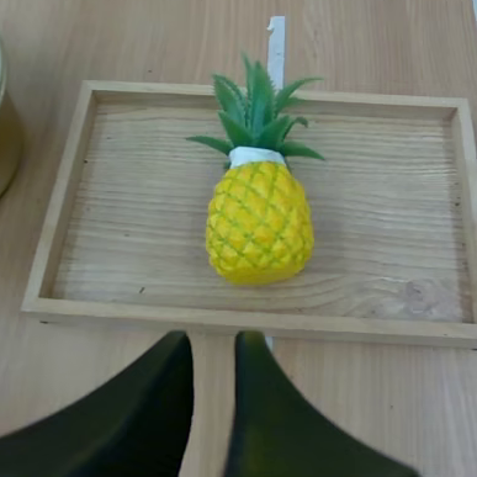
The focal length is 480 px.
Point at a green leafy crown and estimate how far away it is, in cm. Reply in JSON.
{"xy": [255, 122], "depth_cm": 27.0}
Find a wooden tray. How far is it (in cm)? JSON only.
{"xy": [397, 273], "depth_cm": 28.7}
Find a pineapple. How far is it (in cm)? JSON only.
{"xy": [258, 233], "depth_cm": 23.6}
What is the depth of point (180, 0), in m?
0.389
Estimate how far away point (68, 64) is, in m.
0.363
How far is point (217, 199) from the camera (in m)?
0.253
